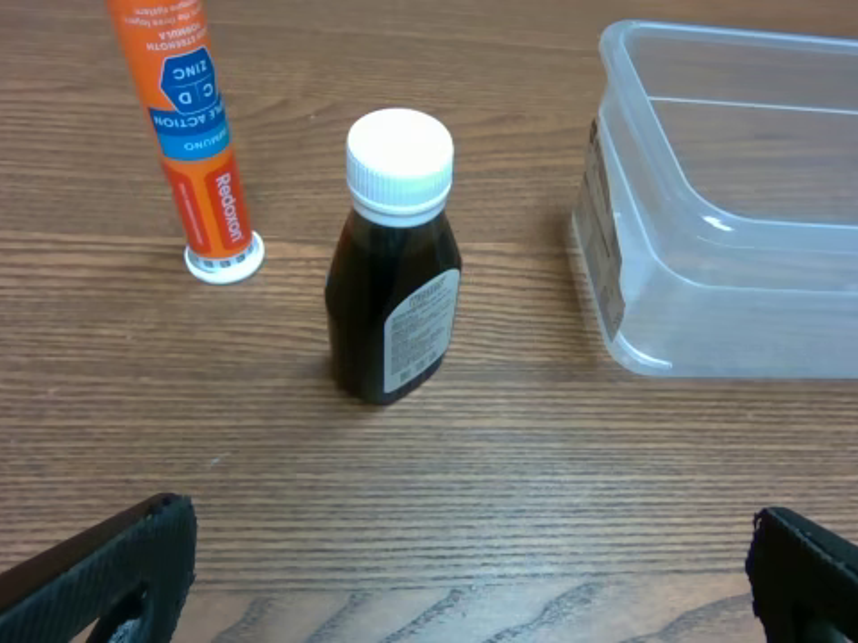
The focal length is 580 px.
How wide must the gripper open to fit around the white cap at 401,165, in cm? 2.8 cm
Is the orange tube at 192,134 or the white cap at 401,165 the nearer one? The white cap
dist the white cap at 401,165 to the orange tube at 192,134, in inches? 3.9 in
